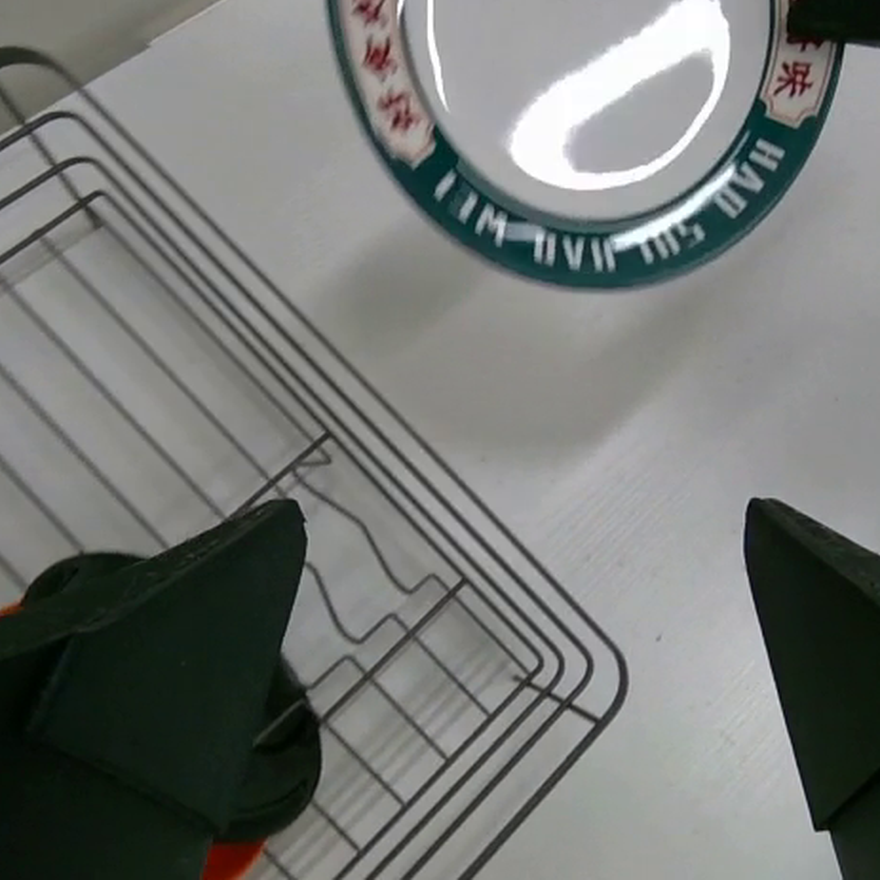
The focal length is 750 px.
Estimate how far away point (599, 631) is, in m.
0.425
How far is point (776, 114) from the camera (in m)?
0.302
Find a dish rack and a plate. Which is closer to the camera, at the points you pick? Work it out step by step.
Dish rack: pixel (133, 386), depth ≈ 41.5 cm
Plate: pixel (603, 124), depth ≈ 29.7 cm
Compare the depths: 29.7 < 41.5
Closer: plate
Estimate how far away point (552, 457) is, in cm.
44.9
